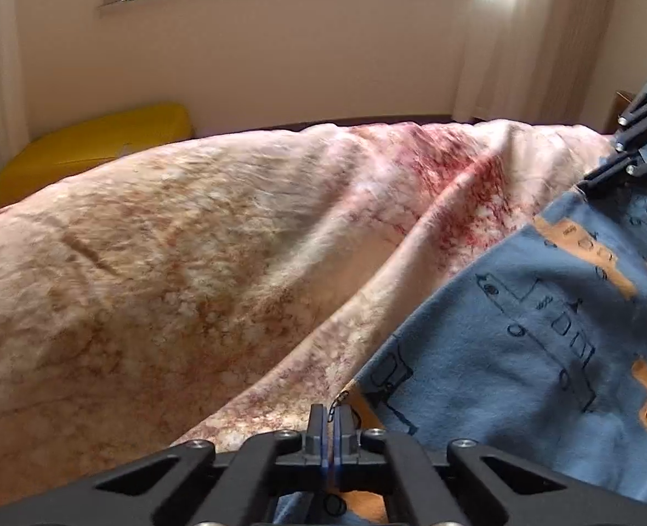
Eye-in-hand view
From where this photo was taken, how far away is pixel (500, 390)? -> ~17.9cm
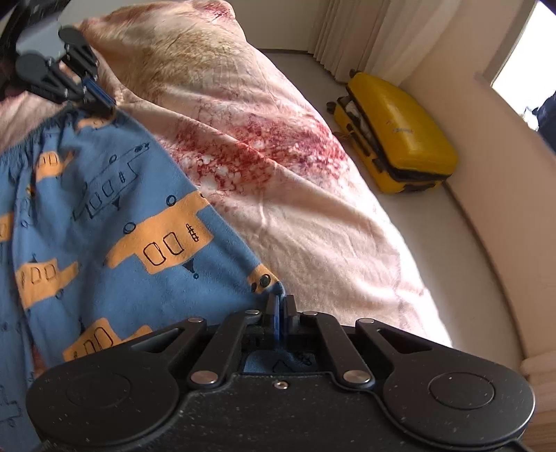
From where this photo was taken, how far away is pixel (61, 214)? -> ~17.4cm
